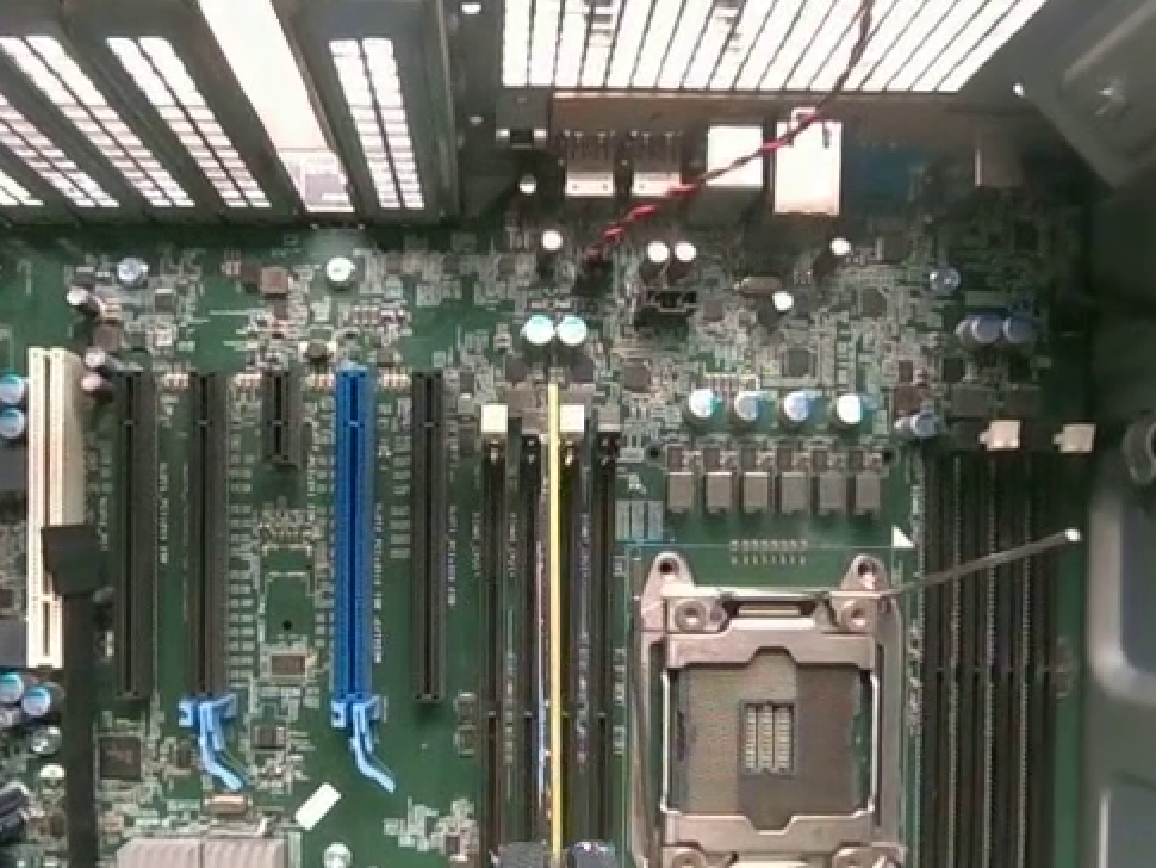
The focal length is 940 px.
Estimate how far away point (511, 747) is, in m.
0.26
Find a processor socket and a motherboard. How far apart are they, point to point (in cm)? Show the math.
Processor socket: at (771, 690), depth: about 26.2 cm
Motherboard: at (511, 540), depth: about 26.2 cm
Gap across the image: about 8.4 cm
Depth gap = 26.2 - 26.2 = 0.0 cm
Straight-line distance = sqrt(gap across the image^2 + depth gap^2) = sqrt(8.4^2 + 0.0^2) = 8.4 cm
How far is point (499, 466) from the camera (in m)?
0.26
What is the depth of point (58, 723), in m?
0.26
